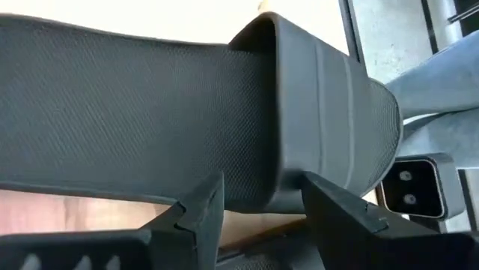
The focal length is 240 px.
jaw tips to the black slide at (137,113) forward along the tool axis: 3 cm
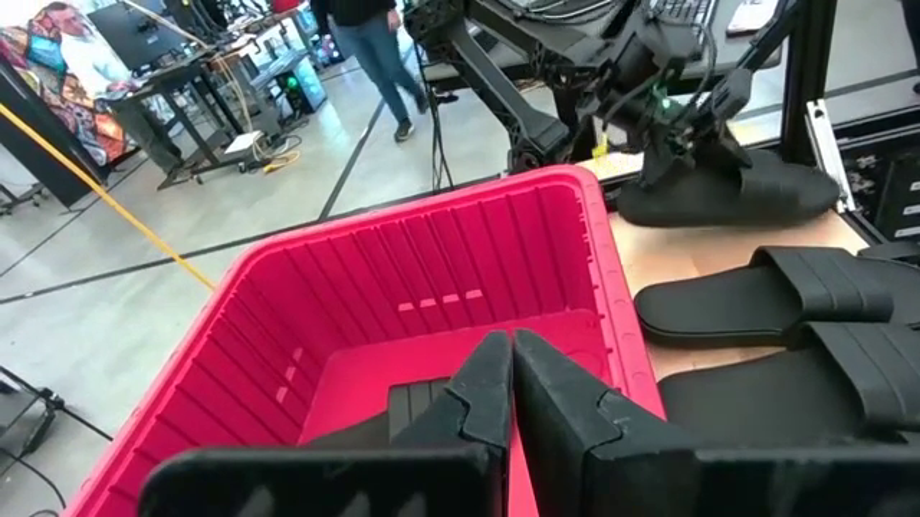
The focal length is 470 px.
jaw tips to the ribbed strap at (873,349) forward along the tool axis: 25 cm
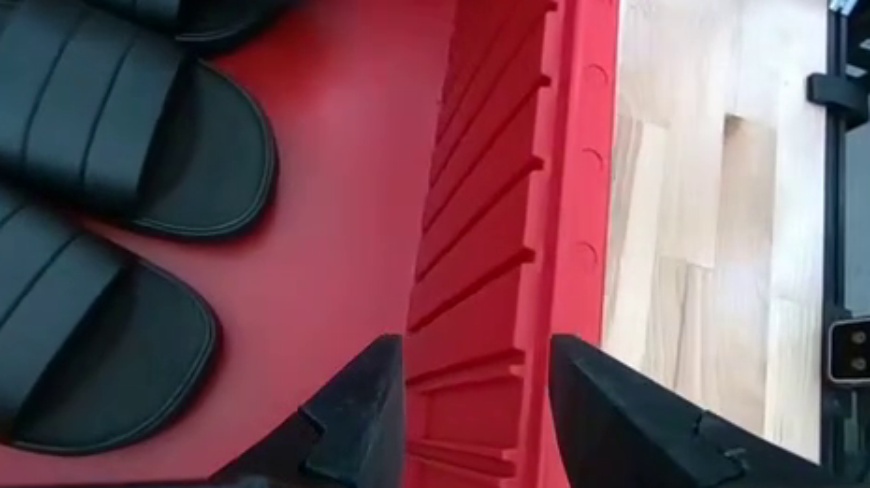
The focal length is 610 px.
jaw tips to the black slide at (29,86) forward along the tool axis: 21 cm
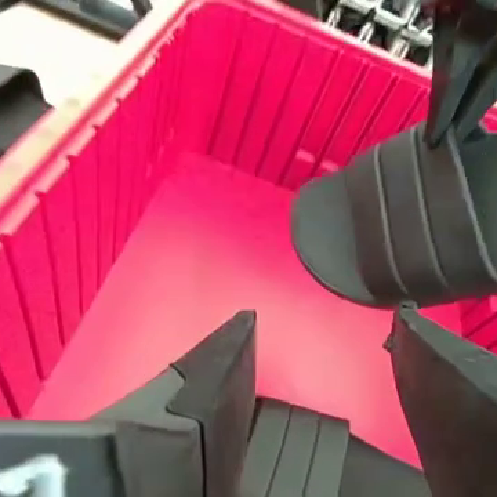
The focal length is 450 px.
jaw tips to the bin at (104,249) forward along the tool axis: 26 cm
